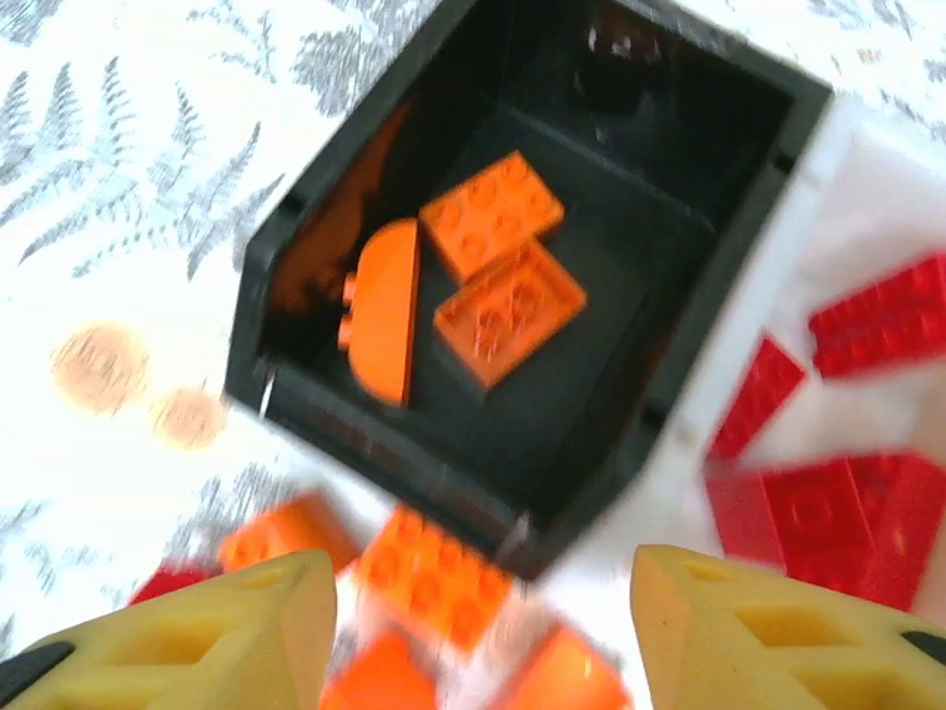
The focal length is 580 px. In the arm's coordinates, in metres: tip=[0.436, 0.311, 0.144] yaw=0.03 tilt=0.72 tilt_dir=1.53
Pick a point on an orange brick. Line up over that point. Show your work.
Orange brick: pixel (441, 587)
Going straight down, the gripper lands at: (463, 549)
Offset right in the image ≈ -0.007 m
Offset up in the image ≈ -0.012 m
Image right, in the arm's axes = (cos(yaw), sin(yaw)) = (cos(0.03), sin(0.03)) = (1.000, 0.030)
Image up, in the arm's axes = (-sin(yaw), cos(yaw)) = (-0.030, 1.000)
Move = offset right × image right + offset up × image up = -0.007 × (1.000, 0.030) + (-0.012) × (-0.030, 1.000) = (-0.007, -0.012) m
Target = tip + move = (0.436, 0.311) + (-0.007, -0.012) = (0.429, 0.299) m
Length of the move = √((-0.007)² + (-0.012)²) = 0.014 m
Lined up before the move (within 0.02 m)? 0.014 < 0.02, so yes
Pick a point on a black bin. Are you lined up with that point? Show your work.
Black bin: pixel (665, 139)
Going straight down, the gripper lands at: (463, 549)
Offset right in the image ≈ 0.079 m
Offset up in the image ≈ 0.149 m
Image right, in the arm's axes = (cos(yaw), sin(yaw)) = (cos(0.03), sin(0.03)) = (1.000, 0.030)
Image up, in the arm's axes = (-sin(yaw), cos(yaw)) = (-0.030, 1.000)
Move = offset right × image right + offset up × image up = 0.079 × (1.000, 0.030) + 0.149 × (-0.030, 1.000) = (0.075, 0.151) m
Target = tip + move = (0.436, 0.311) + (0.075, 0.151) = (0.511, 0.462) m
Length of the move = √(0.075² + 0.151²) = 0.169 m
Lined up (within 0.02 m)? 0.169 ≥ 0.02, so no
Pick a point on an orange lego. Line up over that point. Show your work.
Orange lego: pixel (504, 207)
Going straight down, the gripper lands at: (463, 549)
Offset right in the image ≈ 0.018 m
Offset up in the image ≈ 0.124 m
Image right, in the arm's axes = (cos(yaw), sin(yaw)) = (cos(0.03), sin(0.03)) = (1.000, 0.030)
Image up, in the arm's axes = (-sin(yaw), cos(yaw)) = (-0.030, 1.000)
Move = offset right × image right + offset up × image up = 0.018 × (1.000, 0.030) + 0.124 × (-0.030, 1.000) = (0.014, 0.125) m
Target = tip + move = (0.436, 0.311) + (0.014, 0.125) = (0.450, 0.436) m
Length of the move = √(0.014² + 0.125²) = 0.126 m
Lined up before the move (within 0.02 m)? 0.126 ≥ 0.02, so no
